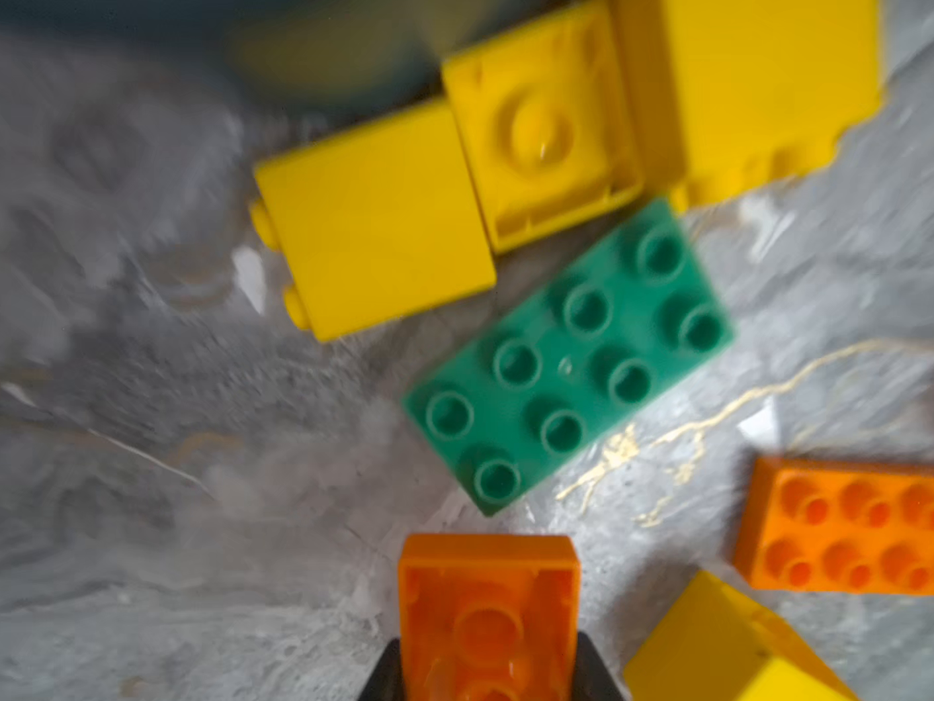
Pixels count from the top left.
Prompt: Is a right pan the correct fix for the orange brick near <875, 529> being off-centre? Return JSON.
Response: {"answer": "yes"}

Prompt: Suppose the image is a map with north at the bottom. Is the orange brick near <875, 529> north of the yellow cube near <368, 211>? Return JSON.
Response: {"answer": "yes"}

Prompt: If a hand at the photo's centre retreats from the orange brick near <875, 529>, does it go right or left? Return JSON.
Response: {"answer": "left"}

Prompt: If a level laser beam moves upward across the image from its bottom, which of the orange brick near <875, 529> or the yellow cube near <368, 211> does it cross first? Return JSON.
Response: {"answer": "the orange brick"}

